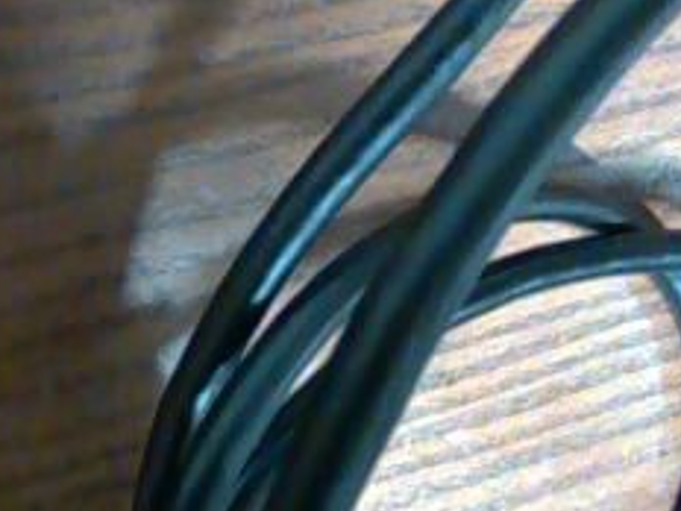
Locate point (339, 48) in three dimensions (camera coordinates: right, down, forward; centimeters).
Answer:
(-0.1, -1.9, 9.2)

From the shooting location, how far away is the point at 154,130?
0.085m

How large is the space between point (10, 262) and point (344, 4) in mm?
39

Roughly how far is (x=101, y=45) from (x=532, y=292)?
0.182 ft

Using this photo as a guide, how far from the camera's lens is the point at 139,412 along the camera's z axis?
0.308 feet

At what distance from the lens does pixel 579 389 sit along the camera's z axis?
12.5 centimetres

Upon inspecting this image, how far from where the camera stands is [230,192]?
9.1cm

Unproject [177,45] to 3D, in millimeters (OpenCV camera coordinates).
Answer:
(-15, -19, 84)

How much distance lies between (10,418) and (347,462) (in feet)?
0.112

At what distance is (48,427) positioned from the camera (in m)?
0.089

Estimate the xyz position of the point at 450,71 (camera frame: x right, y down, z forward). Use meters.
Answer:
(0.010, -0.017, 0.094)

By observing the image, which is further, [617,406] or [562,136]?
[617,406]

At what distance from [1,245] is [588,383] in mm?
76

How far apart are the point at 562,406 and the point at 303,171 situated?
0.052 metres

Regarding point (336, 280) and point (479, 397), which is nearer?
point (336, 280)

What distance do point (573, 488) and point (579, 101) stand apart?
2.81 inches

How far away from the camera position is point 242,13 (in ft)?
0.282

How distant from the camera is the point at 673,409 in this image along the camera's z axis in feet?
0.444

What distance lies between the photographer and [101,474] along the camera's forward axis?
0.094 m

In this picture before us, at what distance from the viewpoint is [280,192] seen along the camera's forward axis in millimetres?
94
